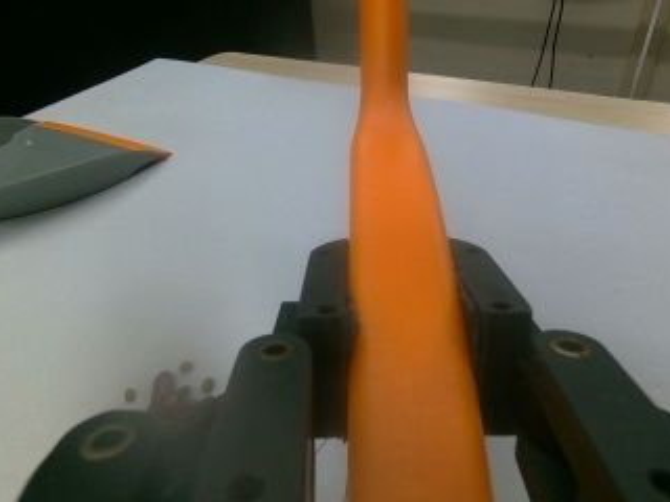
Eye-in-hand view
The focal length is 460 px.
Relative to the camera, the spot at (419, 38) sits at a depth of 141.1 centimetres.
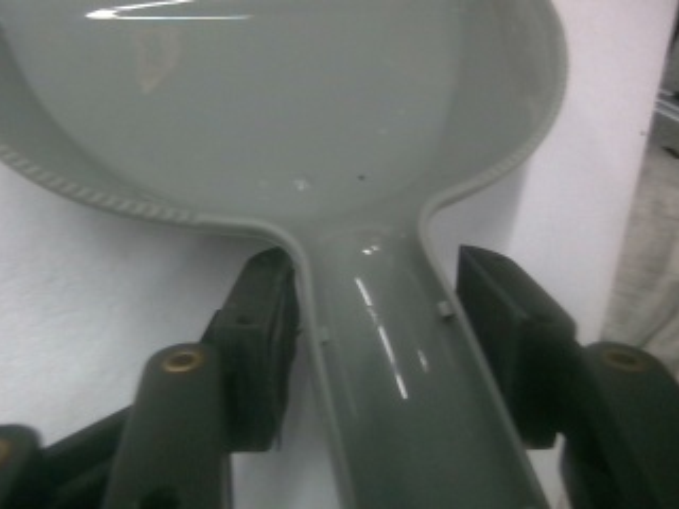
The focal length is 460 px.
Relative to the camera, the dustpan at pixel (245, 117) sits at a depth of 14.8 centimetres.
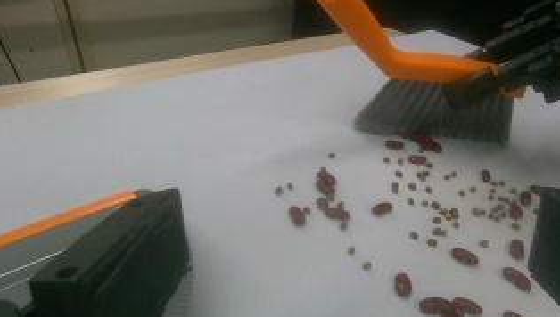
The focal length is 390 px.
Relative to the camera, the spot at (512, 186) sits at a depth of 28.5 centimetres.
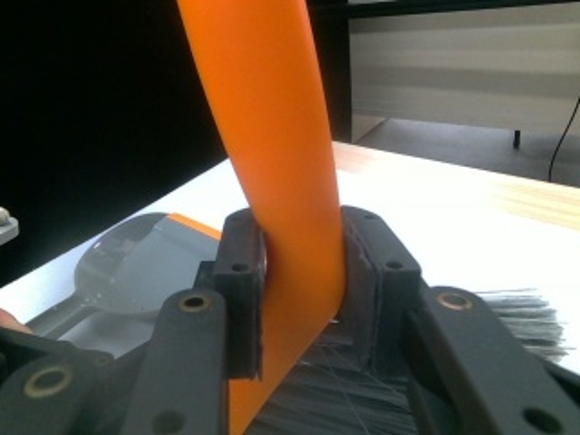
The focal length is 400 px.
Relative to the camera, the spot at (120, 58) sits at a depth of 84.0 centimetres.
